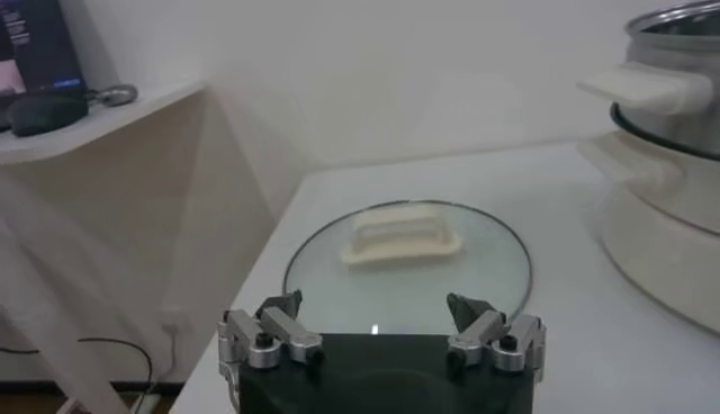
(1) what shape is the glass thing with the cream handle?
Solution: round
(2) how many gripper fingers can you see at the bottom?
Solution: two
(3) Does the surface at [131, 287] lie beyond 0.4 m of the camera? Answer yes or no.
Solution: Yes.
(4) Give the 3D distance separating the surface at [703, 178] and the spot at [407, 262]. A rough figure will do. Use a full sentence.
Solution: A straight line from the surface at [703, 178] to the spot at [407, 262] would be 0.26 m long.
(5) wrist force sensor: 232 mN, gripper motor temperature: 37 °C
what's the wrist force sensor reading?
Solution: 232 mN
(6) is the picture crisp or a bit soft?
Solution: a bit soft
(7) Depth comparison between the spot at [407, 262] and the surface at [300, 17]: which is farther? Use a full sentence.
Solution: Between the spot at [407, 262] and the surface at [300, 17], the greater distance from the camera belongs to the surface at [300, 17].
